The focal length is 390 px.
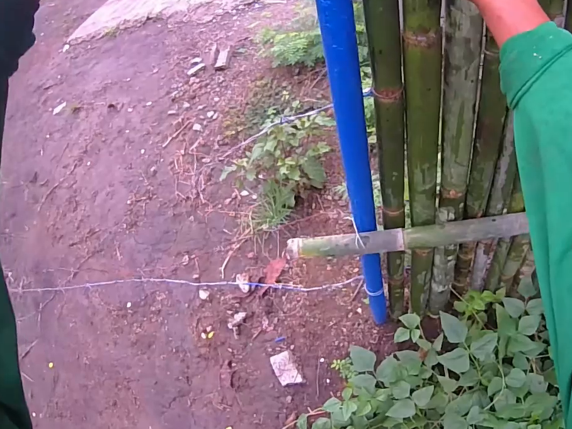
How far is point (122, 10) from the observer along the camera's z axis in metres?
3.55

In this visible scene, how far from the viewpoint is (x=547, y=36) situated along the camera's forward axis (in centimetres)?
21.9

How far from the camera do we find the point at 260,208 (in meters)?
1.69

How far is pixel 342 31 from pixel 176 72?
2.33 metres

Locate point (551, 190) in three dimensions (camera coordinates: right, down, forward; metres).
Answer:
(0.178, -0.013, 0.218)

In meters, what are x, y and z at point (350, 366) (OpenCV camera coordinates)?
(0.183, 0.471, 1.121)

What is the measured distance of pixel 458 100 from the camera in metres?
0.52

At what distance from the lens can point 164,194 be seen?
1886 millimetres

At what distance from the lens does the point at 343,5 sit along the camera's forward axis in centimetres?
42.0

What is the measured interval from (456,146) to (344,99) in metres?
0.22

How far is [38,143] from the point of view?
2.36 m

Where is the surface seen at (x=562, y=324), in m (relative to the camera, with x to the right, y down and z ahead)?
(0.172, 0.077, 0.196)

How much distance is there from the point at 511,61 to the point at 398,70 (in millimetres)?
268

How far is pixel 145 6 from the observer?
3.47m

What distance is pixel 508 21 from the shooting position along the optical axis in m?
0.25
